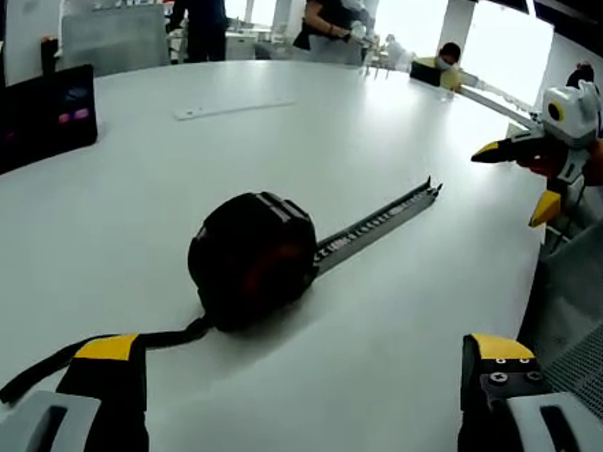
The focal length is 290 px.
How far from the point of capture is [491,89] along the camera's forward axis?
3.889 m

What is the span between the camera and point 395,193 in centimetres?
38.0

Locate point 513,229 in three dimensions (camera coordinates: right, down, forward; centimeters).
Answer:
(32.3, 1.1, 36.0)

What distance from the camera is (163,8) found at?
88.0 centimetres

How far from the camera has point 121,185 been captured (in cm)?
30.3

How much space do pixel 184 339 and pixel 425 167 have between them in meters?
0.459

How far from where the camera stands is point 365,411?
0.528 ft

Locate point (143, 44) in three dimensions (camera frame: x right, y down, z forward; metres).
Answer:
(-0.669, -0.731, 0.893)

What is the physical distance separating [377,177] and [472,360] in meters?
0.350

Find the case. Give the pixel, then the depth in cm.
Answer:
(250,255), 15.5 cm

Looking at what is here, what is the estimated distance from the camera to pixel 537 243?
0.341m

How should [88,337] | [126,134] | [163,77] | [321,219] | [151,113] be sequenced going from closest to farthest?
[88,337], [321,219], [126,134], [151,113], [163,77]

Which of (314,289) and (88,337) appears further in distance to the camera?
(314,289)

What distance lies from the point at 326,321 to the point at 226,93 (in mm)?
616

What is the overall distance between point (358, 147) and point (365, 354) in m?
0.381

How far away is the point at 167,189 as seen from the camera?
1.024 ft

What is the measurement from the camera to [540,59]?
300.9 cm

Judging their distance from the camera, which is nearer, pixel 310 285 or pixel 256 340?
pixel 256 340
